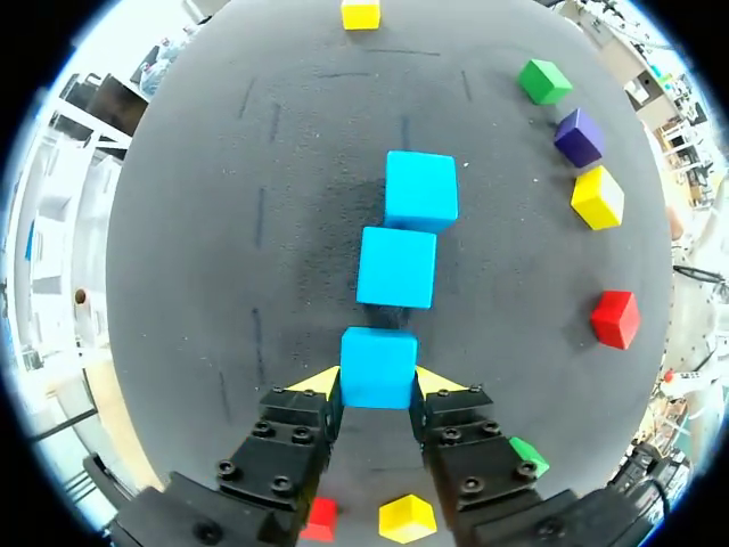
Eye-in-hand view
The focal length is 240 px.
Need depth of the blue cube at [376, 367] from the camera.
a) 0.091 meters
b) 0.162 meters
a
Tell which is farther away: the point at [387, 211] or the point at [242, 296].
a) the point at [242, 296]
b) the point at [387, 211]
a
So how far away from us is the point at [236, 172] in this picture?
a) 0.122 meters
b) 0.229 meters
a
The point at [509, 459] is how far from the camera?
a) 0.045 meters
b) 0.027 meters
a
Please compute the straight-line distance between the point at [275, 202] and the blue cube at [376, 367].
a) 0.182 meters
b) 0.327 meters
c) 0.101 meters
c
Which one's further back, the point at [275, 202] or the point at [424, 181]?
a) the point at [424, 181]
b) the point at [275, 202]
b
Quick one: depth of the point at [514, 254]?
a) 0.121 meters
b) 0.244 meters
a
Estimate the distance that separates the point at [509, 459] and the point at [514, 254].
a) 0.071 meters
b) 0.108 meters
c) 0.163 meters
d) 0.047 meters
b
